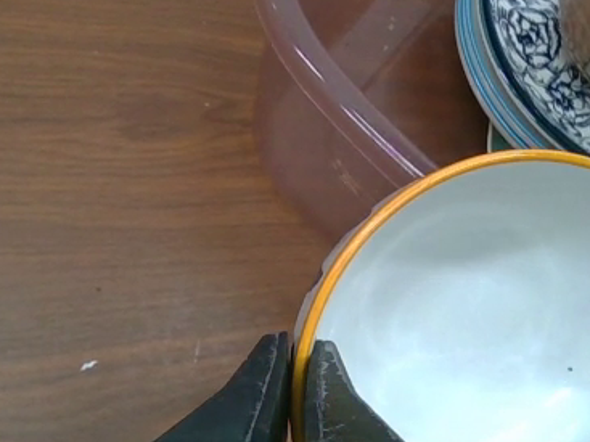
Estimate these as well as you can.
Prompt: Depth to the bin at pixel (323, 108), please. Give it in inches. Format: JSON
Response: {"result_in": 9}

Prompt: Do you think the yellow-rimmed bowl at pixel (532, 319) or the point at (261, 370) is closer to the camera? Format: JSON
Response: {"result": "point at (261, 370)"}

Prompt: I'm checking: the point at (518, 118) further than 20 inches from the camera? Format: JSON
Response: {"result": false}

